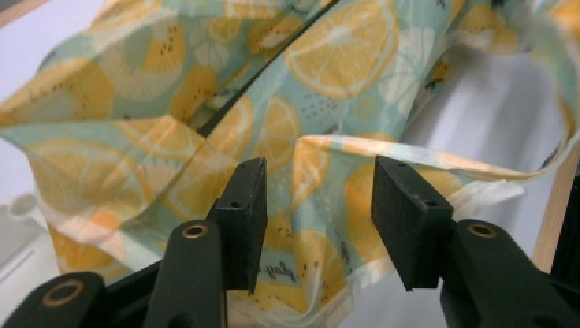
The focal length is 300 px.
far object the spot at (196, 73) vs the spot at (138, 213) = The spot at (196, 73)
range the spot at (520, 215) to the spot at (480, 276) = 16.1 centimetres
the spot at (302, 163) to the spot at (480, 276) depth separation = 6.0 centimetres
viewer distance to the spot at (520, 215) = 17.7 centimetres
the spot at (449, 243) camera distance = 6.9 centimetres
